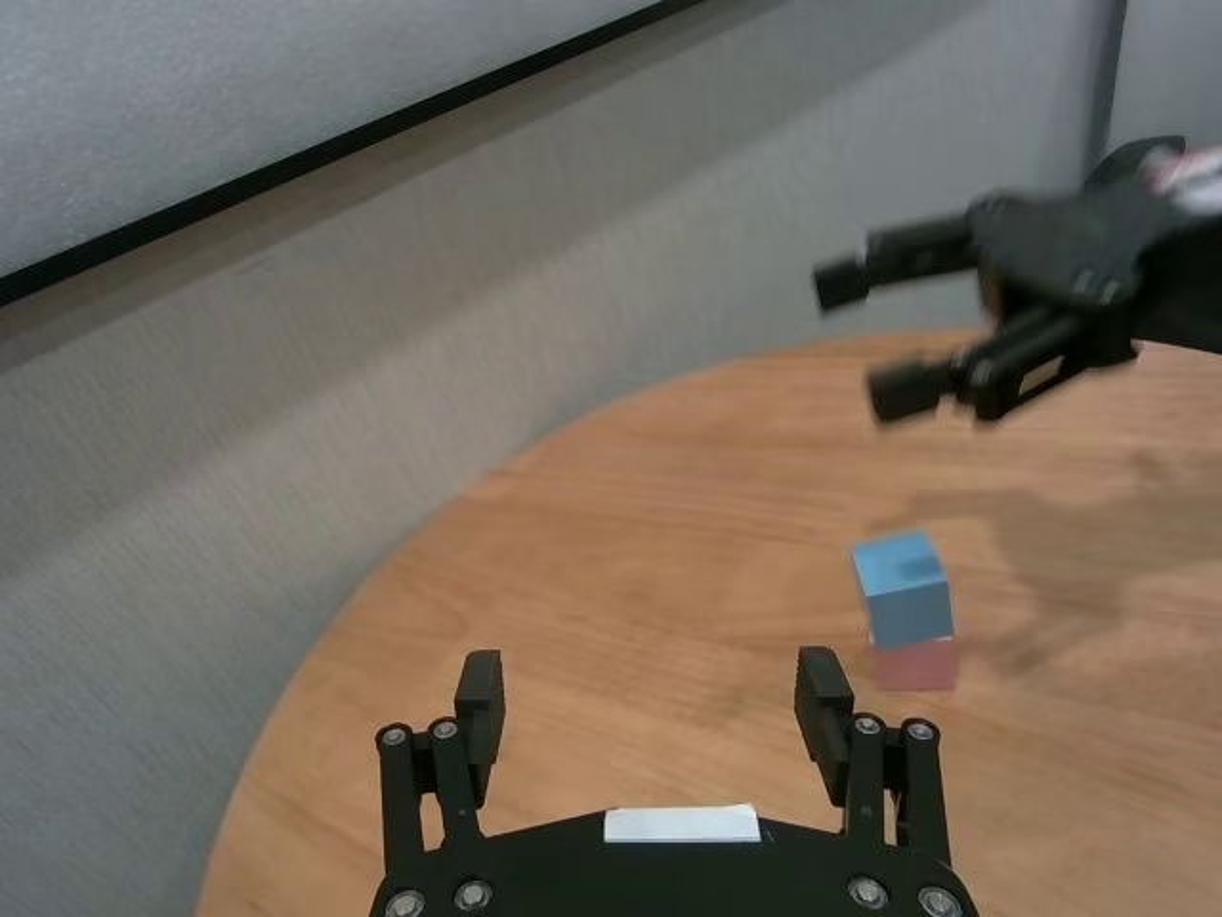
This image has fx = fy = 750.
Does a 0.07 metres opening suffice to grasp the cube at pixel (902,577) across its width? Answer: yes
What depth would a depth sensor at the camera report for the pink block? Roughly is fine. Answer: about 0.30 metres
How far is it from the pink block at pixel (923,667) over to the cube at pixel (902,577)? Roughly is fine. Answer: about 0.05 metres
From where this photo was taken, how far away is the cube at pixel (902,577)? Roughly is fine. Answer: about 0.28 metres
